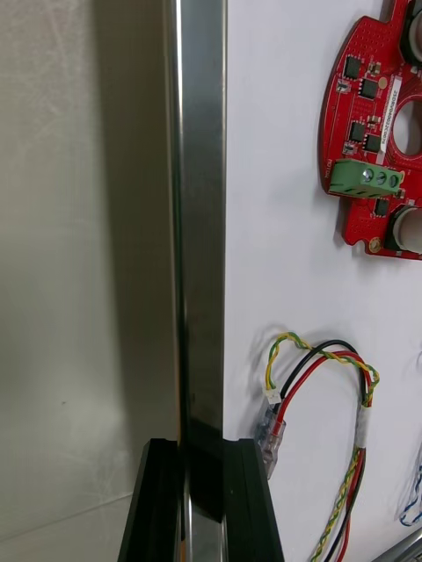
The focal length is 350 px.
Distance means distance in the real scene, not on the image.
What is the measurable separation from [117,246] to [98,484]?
0.083 m

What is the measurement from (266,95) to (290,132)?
0.015 meters

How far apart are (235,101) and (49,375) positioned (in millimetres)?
98

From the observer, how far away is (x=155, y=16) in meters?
0.088

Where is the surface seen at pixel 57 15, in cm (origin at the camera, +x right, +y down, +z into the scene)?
(-3.4, -6.1, 7.9)

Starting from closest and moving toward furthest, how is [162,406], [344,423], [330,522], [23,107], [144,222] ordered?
[23,107], [144,222], [162,406], [344,423], [330,522]

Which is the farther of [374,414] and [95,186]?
[374,414]

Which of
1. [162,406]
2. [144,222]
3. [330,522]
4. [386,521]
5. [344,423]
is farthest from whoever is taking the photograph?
[386,521]

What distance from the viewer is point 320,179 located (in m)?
0.126

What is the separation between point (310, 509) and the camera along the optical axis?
18.3 centimetres

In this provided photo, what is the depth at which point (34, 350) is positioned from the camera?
9.7cm

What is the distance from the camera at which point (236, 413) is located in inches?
5.46

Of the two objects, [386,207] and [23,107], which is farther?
[386,207]

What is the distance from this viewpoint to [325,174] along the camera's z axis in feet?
0.410

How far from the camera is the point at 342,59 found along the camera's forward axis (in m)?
0.115

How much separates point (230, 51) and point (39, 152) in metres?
0.061

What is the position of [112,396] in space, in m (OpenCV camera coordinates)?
(-0.029, 0.037, 0.112)

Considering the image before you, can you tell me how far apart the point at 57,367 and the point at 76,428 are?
0.023 m

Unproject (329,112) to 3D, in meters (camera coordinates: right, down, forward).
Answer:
(0.043, -0.058, 0.118)

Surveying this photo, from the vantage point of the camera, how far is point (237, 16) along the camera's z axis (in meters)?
0.097

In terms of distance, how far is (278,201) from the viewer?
0.120 metres

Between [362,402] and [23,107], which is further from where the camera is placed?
[362,402]

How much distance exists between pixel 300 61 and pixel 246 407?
0.413ft
